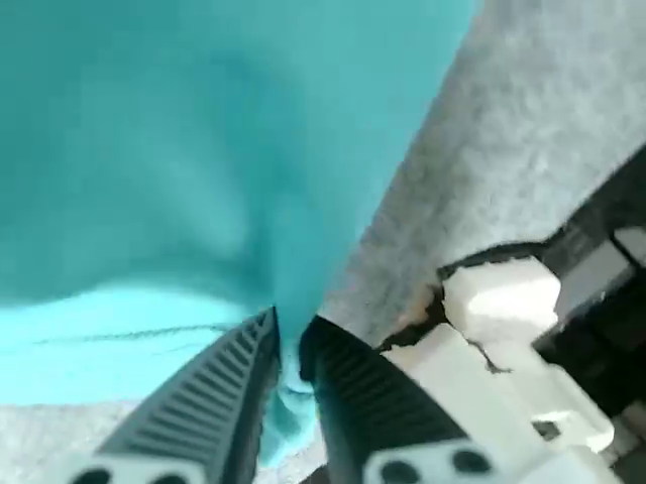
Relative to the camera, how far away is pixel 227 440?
8.0cm

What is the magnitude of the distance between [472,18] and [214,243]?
86 mm

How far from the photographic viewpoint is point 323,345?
11.1cm

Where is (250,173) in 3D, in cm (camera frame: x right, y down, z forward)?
(-1.7, -1.7, 11.2)

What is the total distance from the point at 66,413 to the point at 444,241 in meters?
0.144

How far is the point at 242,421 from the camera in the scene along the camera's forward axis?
8.7 centimetres

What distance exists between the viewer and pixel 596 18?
0.128 meters

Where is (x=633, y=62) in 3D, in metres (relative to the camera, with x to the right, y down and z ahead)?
(0.100, -0.059, 0.146)

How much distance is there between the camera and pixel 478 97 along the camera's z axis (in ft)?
0.426

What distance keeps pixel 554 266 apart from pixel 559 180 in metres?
0.060

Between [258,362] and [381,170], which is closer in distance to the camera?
[258,362]

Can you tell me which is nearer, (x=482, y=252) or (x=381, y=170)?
(x=381, y=170)

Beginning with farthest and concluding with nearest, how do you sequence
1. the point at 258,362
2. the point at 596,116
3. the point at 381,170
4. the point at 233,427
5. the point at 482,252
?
1. the point at 482,252
2. the point at 596,116
3. the point at 381,170
4. the point at 258,362
5. the point at 233,427

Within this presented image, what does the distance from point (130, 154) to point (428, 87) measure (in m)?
0.075

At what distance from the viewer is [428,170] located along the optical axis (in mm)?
142

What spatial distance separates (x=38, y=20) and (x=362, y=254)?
10.9 centimetres

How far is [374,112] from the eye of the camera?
11.7cm

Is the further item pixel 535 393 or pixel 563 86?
pixel 535 393

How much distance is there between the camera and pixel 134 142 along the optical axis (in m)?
0.096

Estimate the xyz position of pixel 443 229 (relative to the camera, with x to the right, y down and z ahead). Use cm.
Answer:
(4.4, -0.5, 16.5)

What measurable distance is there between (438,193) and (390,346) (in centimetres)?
8.5

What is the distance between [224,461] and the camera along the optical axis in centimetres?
7.6

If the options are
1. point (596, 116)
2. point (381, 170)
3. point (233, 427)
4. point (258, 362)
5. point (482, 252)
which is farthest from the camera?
point (482, 252)
